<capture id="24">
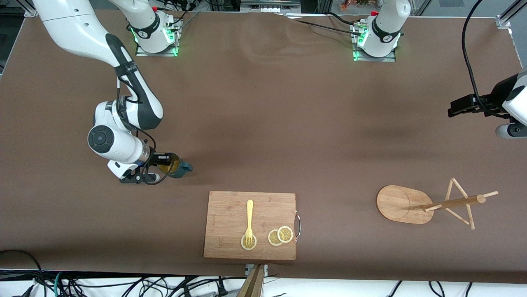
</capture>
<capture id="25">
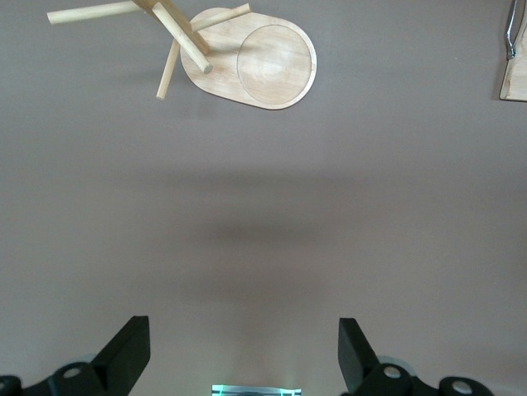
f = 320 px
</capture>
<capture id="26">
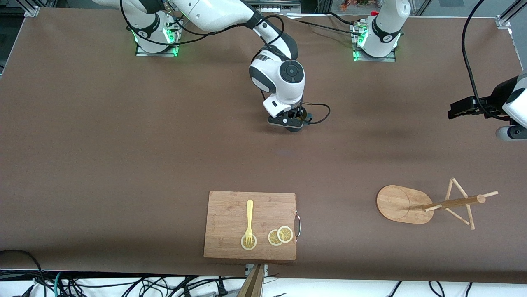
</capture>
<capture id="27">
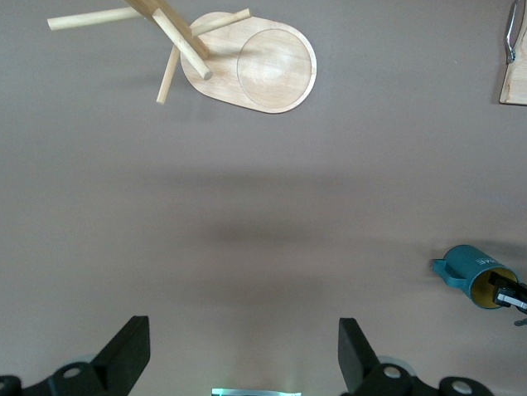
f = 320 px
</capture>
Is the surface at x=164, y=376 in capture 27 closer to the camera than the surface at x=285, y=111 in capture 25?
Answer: no
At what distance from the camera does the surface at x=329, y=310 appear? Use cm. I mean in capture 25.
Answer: 64 cm
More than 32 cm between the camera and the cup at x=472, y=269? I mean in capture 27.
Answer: yes
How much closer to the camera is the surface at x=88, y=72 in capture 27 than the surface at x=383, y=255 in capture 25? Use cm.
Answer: 8 cm
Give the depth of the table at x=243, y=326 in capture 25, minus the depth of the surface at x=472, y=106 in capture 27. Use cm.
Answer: 12 cm
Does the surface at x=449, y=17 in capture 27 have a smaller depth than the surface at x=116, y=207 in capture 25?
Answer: yes
